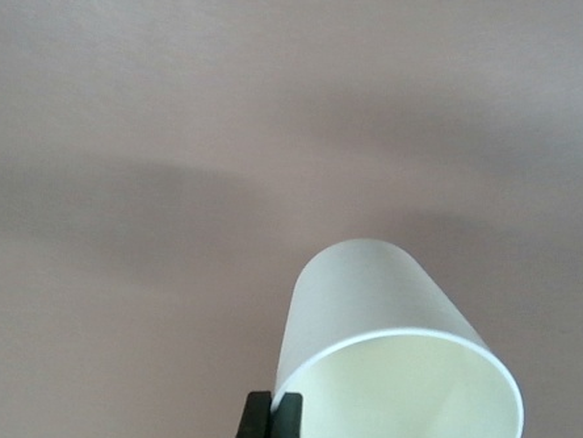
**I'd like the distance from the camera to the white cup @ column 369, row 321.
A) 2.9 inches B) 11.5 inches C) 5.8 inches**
C)

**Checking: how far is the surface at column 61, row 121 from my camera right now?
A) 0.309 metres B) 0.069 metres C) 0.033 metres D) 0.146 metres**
A)

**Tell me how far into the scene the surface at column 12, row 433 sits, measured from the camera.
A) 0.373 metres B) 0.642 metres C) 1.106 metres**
A)

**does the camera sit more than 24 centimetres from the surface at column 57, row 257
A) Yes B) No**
A)

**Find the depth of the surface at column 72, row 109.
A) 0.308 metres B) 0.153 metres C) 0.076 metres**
A)

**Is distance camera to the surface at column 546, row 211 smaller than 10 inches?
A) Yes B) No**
B)

